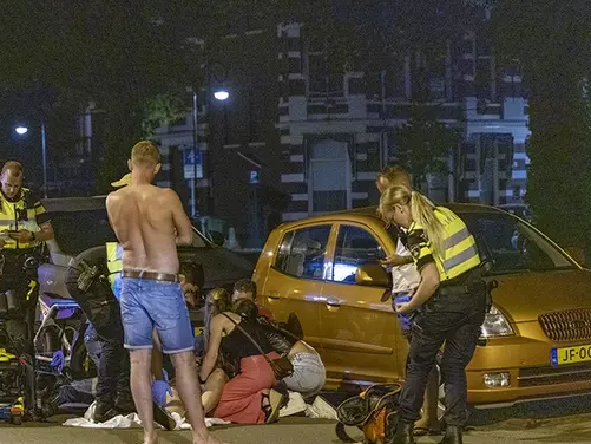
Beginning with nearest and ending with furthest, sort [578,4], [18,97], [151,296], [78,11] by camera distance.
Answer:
[151,296] < [578,4] < [78,11] < [18,97]

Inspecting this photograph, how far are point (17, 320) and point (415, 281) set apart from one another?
11.9ft

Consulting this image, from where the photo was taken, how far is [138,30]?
4093 centimetres

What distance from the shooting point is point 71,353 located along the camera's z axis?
14039 millimetres

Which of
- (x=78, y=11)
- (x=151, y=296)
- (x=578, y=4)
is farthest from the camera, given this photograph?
(x=78, y=11)

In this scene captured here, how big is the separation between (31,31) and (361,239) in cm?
2711

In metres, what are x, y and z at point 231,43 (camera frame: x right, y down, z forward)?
(-2.52, -7.06, 65.50)

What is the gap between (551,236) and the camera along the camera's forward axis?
31740 millimetres

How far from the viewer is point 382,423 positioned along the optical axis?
10.8 m

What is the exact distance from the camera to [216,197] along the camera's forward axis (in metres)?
67.8

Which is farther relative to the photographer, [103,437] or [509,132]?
[509,132]

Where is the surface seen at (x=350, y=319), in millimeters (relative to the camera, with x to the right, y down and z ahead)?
(431, 756, 12887)

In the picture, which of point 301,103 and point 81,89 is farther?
point 301,103

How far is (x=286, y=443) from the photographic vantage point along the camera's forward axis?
11132 mm

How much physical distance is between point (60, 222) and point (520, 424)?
6189 mm

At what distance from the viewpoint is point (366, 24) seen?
1497 inches

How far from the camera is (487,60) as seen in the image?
2572 inches

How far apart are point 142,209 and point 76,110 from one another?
49.2 metres

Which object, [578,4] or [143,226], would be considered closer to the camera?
[143,226]

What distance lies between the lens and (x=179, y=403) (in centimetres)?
1253

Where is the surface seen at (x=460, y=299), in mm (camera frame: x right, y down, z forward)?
(1030, 482, 10370)

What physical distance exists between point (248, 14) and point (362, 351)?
33852 millimetres

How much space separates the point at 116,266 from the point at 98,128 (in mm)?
59465
